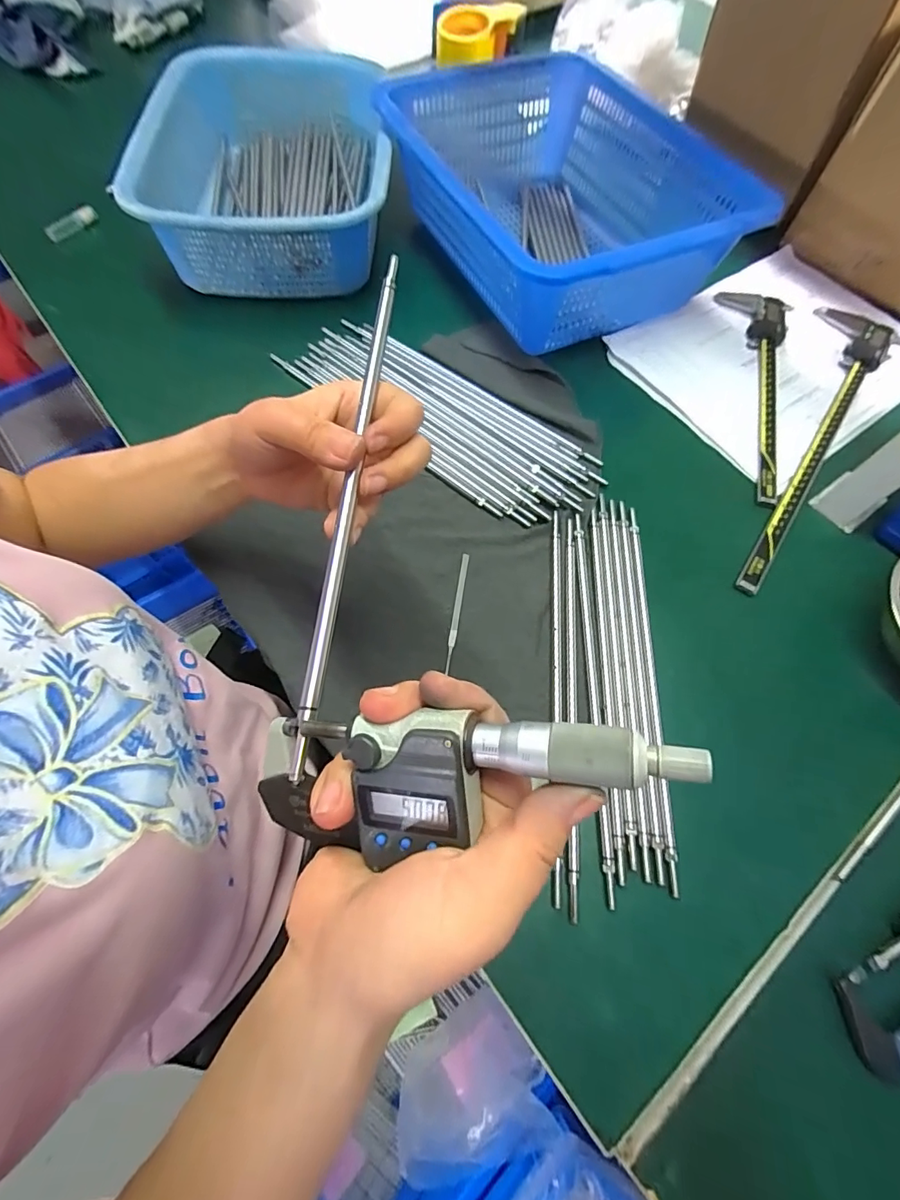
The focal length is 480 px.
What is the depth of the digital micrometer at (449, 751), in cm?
16.3
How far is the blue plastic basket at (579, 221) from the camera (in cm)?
51.2
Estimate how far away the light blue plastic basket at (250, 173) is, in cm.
52.3
